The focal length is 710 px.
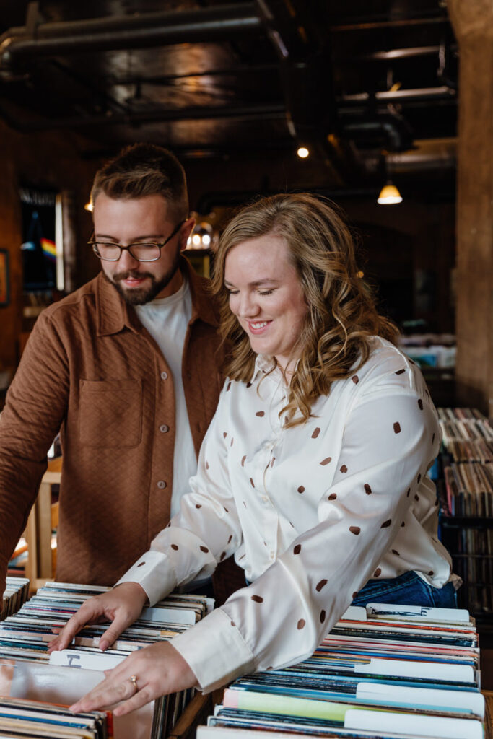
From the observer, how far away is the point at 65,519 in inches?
75.2

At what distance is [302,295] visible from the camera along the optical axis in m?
1.44

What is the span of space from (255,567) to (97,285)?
914mm

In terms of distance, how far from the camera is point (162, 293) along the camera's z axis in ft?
6.66

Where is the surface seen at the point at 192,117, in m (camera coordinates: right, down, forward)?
(-0.69, -3.21, 9.01)

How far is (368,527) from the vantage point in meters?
1.15

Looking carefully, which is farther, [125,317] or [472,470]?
[472,470]

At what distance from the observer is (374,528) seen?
1.16m

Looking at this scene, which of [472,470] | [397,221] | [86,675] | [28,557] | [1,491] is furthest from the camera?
[397,221]

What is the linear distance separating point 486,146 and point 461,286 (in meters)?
0.96

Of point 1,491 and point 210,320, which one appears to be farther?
point 210,320

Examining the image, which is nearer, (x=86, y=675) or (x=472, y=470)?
(x=86, y=675)

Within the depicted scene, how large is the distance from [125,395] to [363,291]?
0.72 m

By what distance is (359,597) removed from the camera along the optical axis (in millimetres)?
1477

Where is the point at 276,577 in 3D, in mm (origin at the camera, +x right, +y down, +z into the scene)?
(46, 326, 1104)

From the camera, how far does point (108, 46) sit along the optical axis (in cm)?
583

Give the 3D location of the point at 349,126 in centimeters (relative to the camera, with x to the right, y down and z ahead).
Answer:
(134, -316, 918)

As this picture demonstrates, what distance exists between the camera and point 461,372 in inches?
202

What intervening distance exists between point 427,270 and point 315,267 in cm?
1391

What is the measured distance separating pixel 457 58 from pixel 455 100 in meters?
0.77

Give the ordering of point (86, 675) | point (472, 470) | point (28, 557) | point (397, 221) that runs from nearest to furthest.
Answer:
point (86, 675)
point (472, 470)
point (28, 557)
point (397, 221)

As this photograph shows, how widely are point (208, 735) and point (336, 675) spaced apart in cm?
23

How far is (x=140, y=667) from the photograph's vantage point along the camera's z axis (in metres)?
0.97
